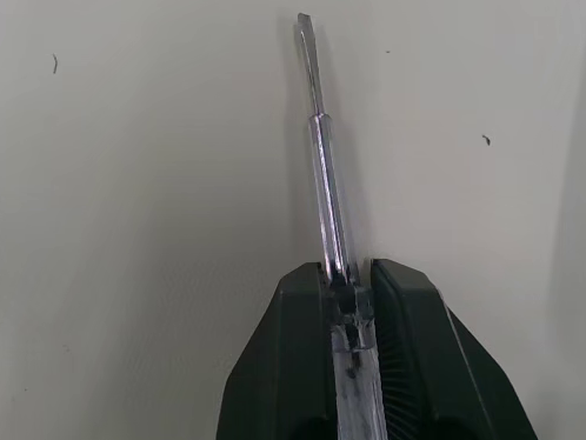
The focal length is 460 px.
How far off is the point at (494, 104) from whoever took this picture? No need to be exact.
about 11 cm
How far off is the point at (157, 65) from whoever took this picture? No need to be exact.
about 10 cm
How far off is the point at (455, 234) from whoever took this picture? No need to be exact.
about 10 cm
How far off is the point at (92, 317) from whoever took this picture? No need to be exact.
about 10 cm
How far off is the point at (554, 257) from whoever took this picture? No need to be exact.
about 10 cm
How far off is the point at (227, 434) from whoever took this picture? No need to be exact.
about 6 cm
In this picture, how far from the camera is the point at (299, 161)? No need to be exact.
about 10 cm
